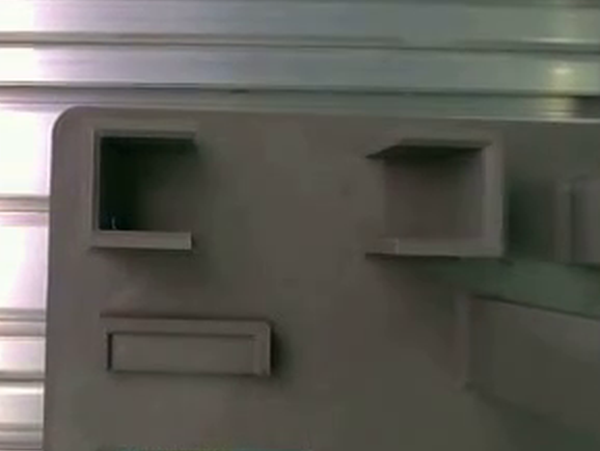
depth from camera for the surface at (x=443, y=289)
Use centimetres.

It's about 29.8 cm away.

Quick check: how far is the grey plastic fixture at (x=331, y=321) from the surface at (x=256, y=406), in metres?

Looks like 0.039 m.

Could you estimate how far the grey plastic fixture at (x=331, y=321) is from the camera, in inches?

11.5 in, roughly.

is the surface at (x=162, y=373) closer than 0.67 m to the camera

Yes

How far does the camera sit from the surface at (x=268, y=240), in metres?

It's 0.288 m away.

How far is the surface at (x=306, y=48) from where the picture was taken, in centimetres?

Its depth is about 29.9 cm.

